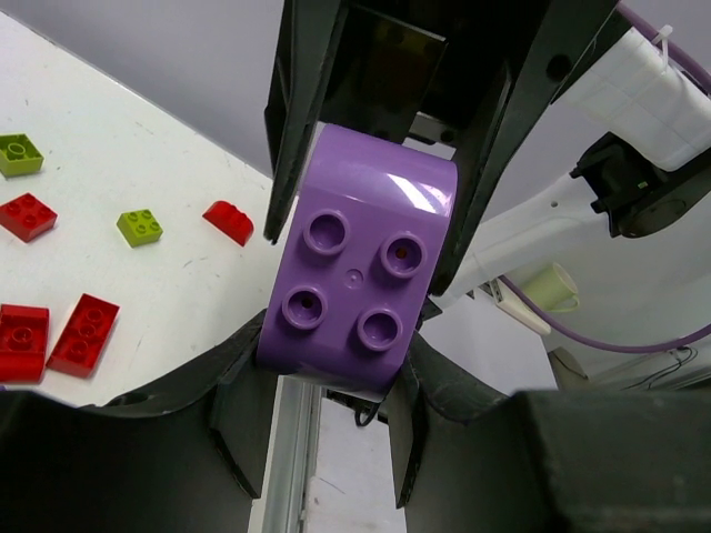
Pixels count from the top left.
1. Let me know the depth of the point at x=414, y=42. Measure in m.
Roughly 0.161 m.
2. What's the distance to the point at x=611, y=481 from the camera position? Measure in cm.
Roughly 2.9 cm.
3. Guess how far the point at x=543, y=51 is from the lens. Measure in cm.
Roughly 13.3 cm.
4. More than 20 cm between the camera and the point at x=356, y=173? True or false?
False.
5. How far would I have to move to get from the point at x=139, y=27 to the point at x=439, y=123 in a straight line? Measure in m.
Roughly 0.576 m.
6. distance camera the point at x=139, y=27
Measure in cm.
Roughly 58.5 cm.
